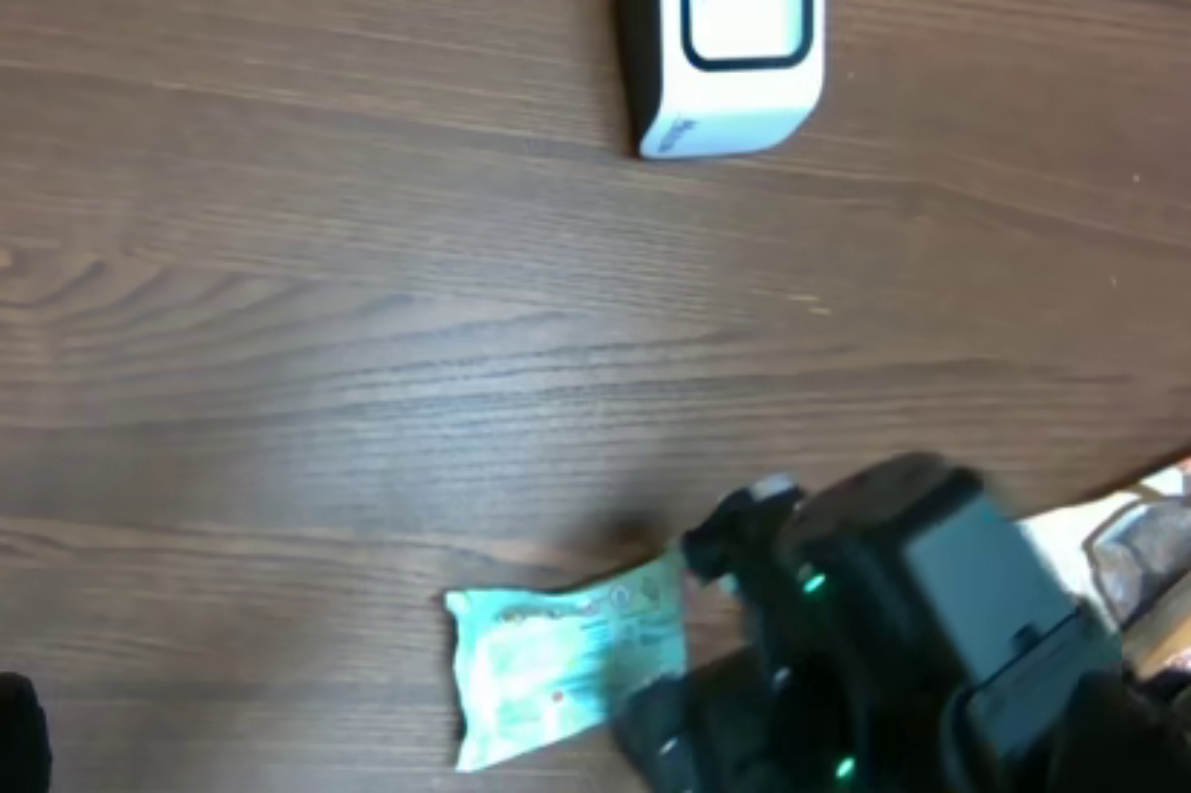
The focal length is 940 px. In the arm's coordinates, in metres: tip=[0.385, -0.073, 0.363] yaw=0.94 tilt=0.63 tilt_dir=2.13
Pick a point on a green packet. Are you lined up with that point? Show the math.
Green packet: at (563, 653)
Where the gripper would land if it went straight down: (320, 561)
Error right in the picture ~ 0.118 m
Error up in the picture ~ -0.045 m
Picture right, in the arm's axes = (cos(yaw), sin(yaw)) = (cos(0.94), sin(0.94)) = (0.590, 0.808)
Picture up, in the arm's axes = (-sin(yaw), cos(yaw)) = (-0.808, 0.590)
Move = error right * picture right + error up * picture up = 0.118 * (0.590, 0.808) + (-0.045) * (-0.808, 0.590) = (0.106, 0.069) m
Target = tip + move = (0.385, -0.073) + (0.106, 0.069) = (0.491, -0.004) m
Distance to move = sqrt(0.106**2 + 0.069**2) = 0.126 m
Lined up (within 0.02 m)? 0.126 >= 0.02, so no
